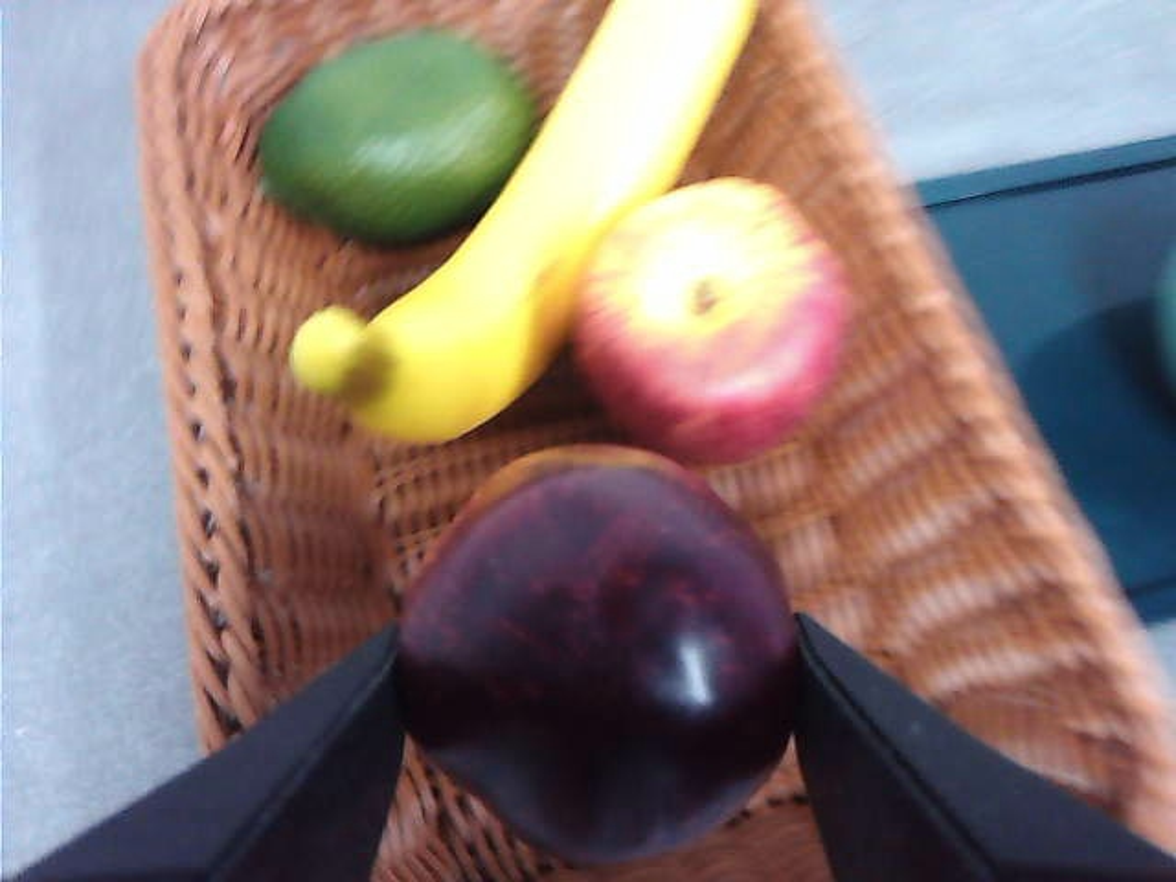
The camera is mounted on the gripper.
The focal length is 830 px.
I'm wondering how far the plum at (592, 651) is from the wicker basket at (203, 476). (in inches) around 5.3 inches
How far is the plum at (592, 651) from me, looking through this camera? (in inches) around 3.7 inches
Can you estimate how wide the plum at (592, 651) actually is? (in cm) around 5.0 centimeters
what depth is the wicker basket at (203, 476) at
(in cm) around 19.2 centimeters
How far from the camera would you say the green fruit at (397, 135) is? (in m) around 0.231 meters
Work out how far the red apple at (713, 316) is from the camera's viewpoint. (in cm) around 19.5 centimeters
